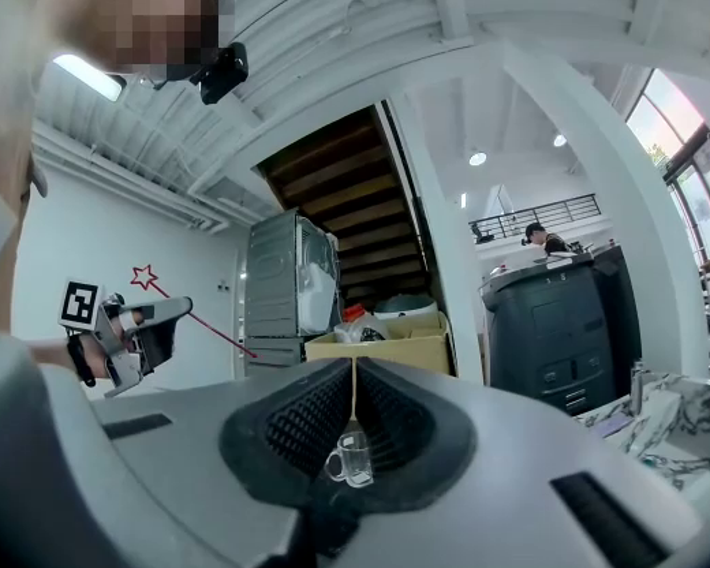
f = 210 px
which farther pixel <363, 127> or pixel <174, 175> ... Pixel <174, 175>.
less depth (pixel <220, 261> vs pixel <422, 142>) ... Pixel <422, 142>.
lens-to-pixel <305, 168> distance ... 1.80m.
